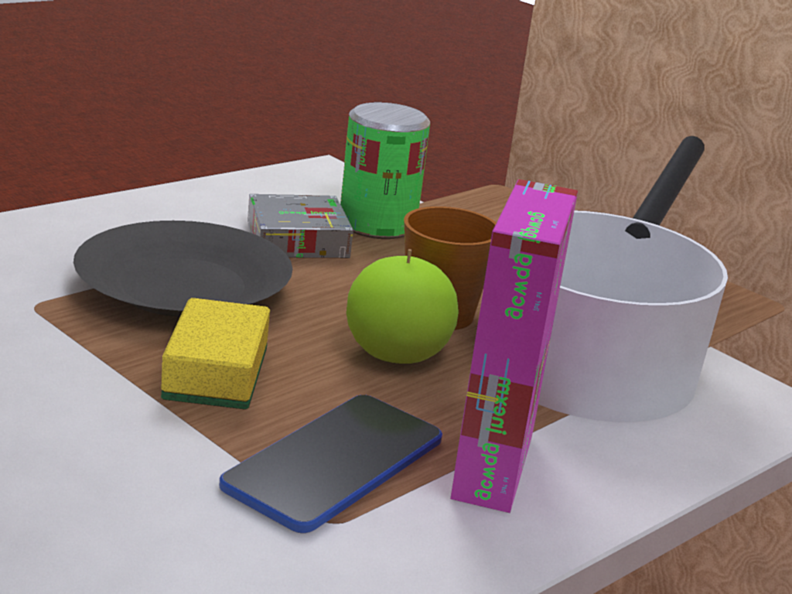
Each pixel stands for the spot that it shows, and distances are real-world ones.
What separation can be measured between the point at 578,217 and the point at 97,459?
1.419 ft

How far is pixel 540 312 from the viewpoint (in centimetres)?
70.7

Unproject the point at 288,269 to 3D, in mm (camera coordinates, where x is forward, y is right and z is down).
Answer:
(1000, -87, -22)

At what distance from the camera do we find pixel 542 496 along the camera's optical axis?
2.585ft

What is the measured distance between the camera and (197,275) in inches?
39.96

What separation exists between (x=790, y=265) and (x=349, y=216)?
48.4 centimetres

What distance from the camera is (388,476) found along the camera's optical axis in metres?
0.781

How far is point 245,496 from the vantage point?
2.426 feet

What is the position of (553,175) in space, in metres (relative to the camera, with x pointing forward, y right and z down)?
(1.513, 0.193, -0.149)

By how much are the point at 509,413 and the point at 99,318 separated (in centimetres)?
35.8

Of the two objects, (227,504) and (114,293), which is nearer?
(227,504)

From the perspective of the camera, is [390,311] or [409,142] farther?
[409,142]

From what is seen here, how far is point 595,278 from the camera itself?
1.013 m

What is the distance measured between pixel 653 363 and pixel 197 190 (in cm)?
52.1

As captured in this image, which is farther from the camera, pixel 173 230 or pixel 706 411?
pixel 173 230

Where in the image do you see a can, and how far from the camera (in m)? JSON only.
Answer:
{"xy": [383, 168], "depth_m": 1.105}

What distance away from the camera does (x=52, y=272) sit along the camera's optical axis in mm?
1000

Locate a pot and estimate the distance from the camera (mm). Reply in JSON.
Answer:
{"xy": [632, 339], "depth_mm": 853}

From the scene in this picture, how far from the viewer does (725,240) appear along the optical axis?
1.347 m
